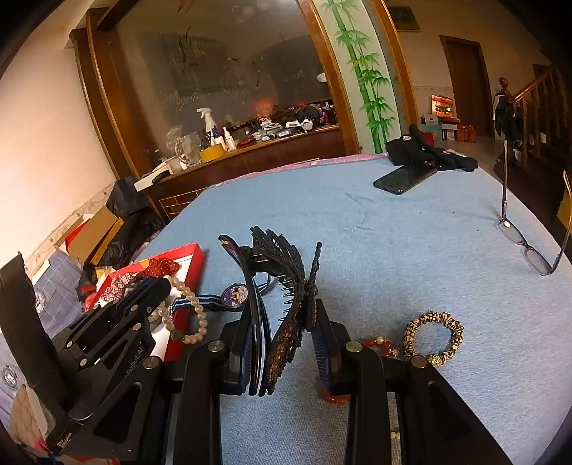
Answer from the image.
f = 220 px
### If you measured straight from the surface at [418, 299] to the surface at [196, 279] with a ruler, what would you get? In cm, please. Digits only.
30.9

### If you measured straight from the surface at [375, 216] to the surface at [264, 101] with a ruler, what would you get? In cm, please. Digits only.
78.9

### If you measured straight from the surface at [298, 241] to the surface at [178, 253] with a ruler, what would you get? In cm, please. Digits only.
22.2

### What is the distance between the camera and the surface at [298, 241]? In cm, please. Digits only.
34.2

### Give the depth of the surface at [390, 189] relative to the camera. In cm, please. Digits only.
38.0

